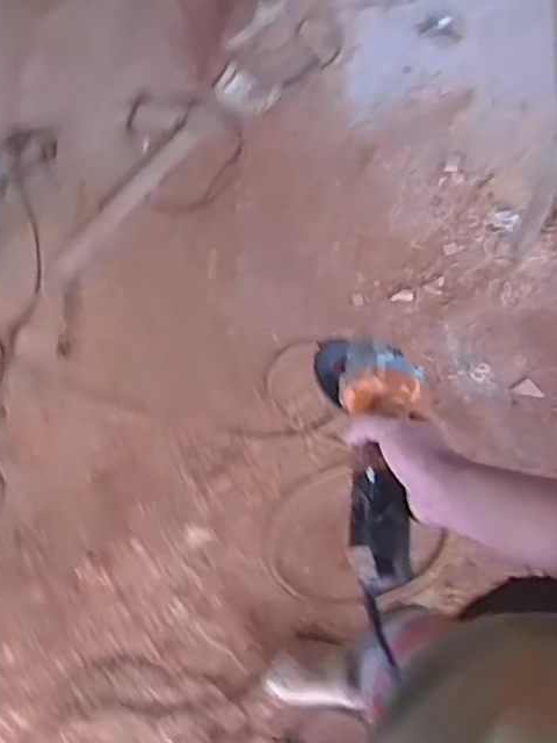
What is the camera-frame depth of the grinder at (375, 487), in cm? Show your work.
Edges: (332, 338), (396, 676)
Real span across the line of sight: about 32.4 cm
Span in the image = sqrt((396 - 332)^2 + (676 - 338)^2) = 344 px
Focal length: about 690 px
Distance = focal length * real span / span in the image = 690 * 32.4 / 344 = 65.0 cm
